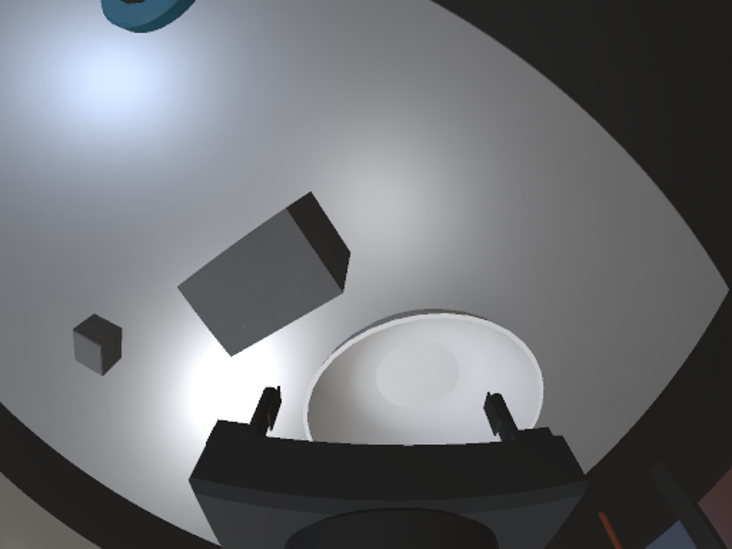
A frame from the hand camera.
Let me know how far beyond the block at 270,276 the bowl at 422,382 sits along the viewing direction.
Close to 10.0 centimeters.

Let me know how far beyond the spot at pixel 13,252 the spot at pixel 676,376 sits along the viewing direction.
Close to 115.1 centimeters.

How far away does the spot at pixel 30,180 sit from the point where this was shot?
Close to 21.6 centimeters.

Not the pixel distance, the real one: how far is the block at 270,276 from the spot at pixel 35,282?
Looks like 30.1 centimeters.

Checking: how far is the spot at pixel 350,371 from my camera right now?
That's 25.3 centimeters.

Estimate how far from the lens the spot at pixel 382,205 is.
Approximately 22.7 centimeters.

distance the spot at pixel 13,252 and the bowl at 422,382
roughly 42.6 centimeters

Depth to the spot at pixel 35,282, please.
I'd estimate 24.9 centimeters.

